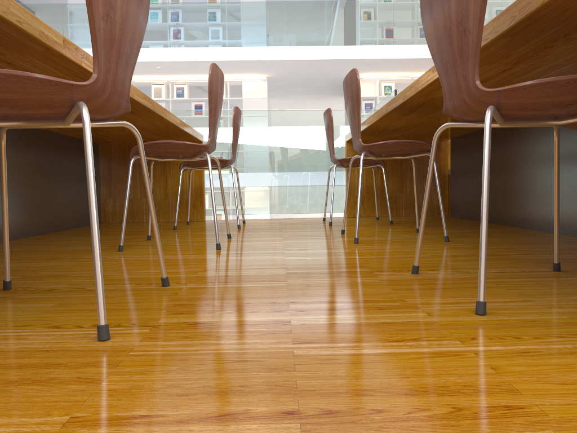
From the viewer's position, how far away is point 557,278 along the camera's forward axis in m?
1.17

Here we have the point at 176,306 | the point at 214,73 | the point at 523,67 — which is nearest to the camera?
the point at 176,306

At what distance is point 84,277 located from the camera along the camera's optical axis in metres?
1.29

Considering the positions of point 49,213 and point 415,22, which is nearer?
point 49,213

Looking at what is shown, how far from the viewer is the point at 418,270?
1.25m

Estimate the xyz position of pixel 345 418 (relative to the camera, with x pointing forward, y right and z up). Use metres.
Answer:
(0.48, 0.05, -0.19)

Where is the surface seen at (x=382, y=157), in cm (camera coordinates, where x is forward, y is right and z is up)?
(214, 40, 25)

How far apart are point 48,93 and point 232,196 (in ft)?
9.49

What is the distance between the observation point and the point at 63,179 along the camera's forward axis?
290 cm

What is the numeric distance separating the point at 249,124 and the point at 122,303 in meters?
2.81

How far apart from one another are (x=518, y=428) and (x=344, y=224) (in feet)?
6.29

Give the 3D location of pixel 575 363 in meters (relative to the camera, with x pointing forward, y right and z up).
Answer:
(0.61, 0.35, -0.18)

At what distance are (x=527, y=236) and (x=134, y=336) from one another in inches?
73.0

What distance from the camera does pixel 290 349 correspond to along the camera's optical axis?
681mm

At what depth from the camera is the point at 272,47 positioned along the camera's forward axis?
819cm

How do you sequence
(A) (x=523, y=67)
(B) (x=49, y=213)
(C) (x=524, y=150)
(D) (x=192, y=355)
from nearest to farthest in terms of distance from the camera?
(D) (x=192, y=355) < (A) (x=523, y=67) < (C) (x=524, y=150) < (B) (x=49, y=213)

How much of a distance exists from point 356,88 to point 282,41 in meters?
6.78

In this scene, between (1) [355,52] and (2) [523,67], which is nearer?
(2) [523,67]

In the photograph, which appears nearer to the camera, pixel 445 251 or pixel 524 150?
pixel 445 251

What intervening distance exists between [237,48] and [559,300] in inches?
312

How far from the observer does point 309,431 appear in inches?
17.7

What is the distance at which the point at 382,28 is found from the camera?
832cm

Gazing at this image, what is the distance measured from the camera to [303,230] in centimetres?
263
